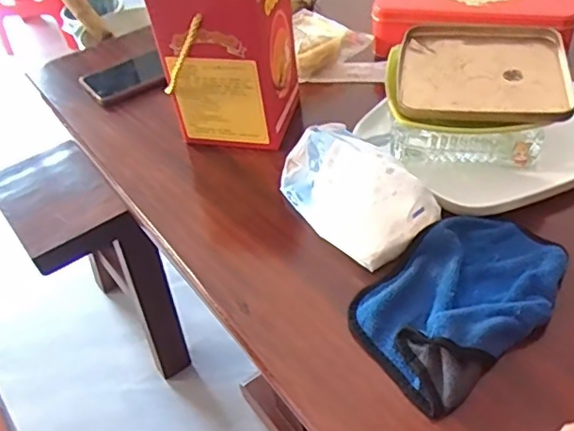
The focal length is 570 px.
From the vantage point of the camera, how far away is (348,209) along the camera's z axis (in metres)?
0.47

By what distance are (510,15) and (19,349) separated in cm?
108.7

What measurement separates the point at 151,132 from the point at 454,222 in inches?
12.62

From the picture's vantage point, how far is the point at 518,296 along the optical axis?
41.4cm

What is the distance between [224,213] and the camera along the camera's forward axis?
2.123 feet

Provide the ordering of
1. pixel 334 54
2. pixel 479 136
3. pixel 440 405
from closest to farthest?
1. pixel 440 405
2. pixel 479 136
3. pixel 334 54

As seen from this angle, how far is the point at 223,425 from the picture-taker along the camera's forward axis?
43.82 inches

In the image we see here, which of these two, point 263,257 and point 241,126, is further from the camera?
point 263,257

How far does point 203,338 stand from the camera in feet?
3.94

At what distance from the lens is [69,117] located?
2.035 ft

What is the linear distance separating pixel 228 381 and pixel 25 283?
1.576ft

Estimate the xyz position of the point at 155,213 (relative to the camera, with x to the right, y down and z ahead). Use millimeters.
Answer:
(-136, -2, 601)

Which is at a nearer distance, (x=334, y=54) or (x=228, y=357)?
(x=334, y=54)

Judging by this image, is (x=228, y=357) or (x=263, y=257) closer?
(x=263, y=257)

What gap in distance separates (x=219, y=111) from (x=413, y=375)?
305 millimetres

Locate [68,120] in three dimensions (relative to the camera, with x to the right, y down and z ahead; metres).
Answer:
(-0.226, -0.098, 0.610)

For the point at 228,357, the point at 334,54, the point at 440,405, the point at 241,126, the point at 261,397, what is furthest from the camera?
the point at 228,357

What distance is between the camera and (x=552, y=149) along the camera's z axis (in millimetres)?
539

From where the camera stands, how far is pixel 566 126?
53.7 centimetres

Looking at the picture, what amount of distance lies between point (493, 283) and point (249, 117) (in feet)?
0.88

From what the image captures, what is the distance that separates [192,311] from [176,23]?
82.6cm

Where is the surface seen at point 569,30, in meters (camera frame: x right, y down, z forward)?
(0.296, -0.193, 0.596)

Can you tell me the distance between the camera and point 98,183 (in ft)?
3.01
